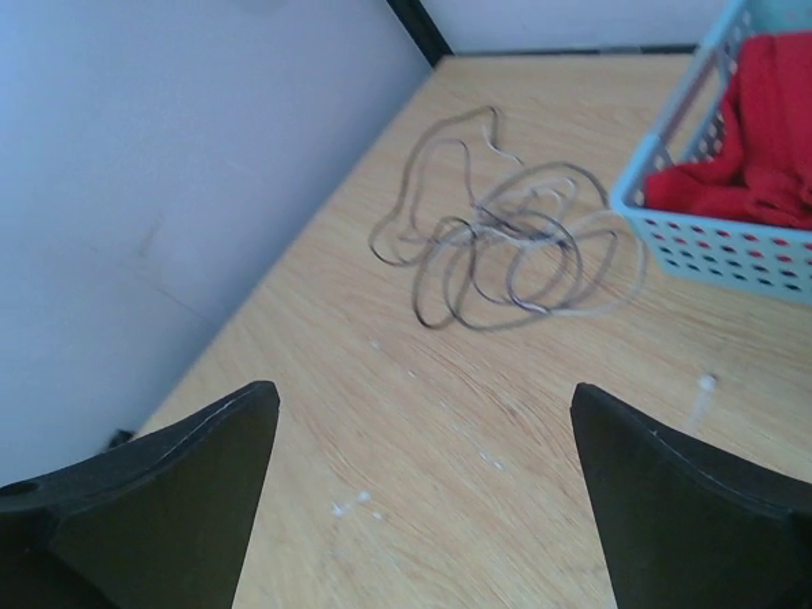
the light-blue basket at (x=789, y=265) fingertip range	0.25 m
